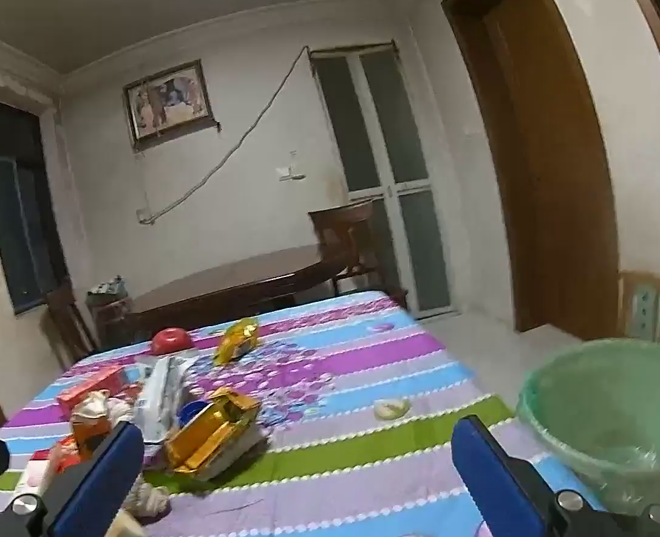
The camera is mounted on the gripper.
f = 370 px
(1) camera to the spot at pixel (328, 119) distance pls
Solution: ~2.42 metres
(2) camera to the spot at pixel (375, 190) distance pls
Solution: ~2.52 metres
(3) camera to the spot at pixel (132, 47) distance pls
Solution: ~2.20 metres
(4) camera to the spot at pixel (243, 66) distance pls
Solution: ~2.32 metres
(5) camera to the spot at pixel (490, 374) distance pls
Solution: ~1.82 metres
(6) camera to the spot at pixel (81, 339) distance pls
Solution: ~1.80 metres
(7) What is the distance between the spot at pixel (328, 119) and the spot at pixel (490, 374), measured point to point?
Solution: ~1.89 metres
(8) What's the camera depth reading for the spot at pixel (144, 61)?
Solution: ~2.22 metres
